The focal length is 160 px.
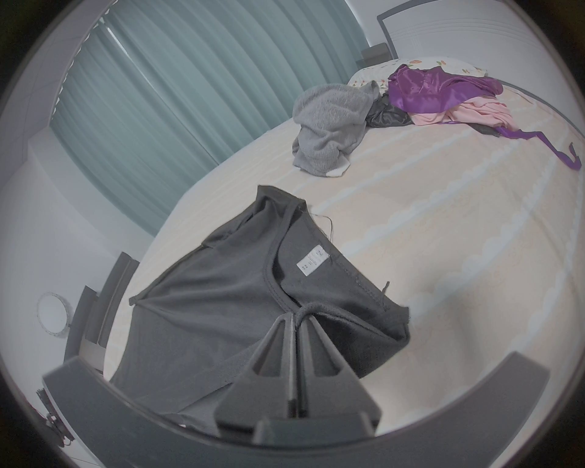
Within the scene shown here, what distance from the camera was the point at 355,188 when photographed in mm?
199

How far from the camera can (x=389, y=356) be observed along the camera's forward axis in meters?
0.08

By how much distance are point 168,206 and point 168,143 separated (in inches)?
31.91

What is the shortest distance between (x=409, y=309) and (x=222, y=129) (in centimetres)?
157.6

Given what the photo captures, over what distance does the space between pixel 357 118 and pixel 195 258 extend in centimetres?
42.4

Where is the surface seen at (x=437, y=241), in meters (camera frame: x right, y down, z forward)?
(0.128, 0.007, 0.108)

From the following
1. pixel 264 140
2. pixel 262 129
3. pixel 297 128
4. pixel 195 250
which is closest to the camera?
pixel 195 250

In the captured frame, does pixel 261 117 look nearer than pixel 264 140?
No

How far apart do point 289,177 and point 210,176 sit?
35.22 inches

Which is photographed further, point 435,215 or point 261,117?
point 261,117

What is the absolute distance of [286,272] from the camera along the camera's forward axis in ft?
0.54

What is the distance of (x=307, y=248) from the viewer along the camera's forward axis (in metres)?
0.17

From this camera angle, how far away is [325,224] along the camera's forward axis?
186 mm

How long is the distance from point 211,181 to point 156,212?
1.59 m

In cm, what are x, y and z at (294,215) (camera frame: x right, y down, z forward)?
(0.4, -2.4, 20.4)

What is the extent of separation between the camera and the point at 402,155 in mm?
191

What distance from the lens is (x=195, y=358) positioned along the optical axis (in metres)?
0.14

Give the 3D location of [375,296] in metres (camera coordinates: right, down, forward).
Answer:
(0.062, 0.047, 0.105)

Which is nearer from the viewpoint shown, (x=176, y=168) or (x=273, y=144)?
(x=273, y=144)

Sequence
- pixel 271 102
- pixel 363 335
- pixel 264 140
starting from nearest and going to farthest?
pixel 363 335 < pixel 264 140 < pixel 271 102

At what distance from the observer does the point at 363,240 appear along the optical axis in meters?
0.15

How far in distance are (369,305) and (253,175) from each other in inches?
17.45

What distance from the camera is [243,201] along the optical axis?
353 mm
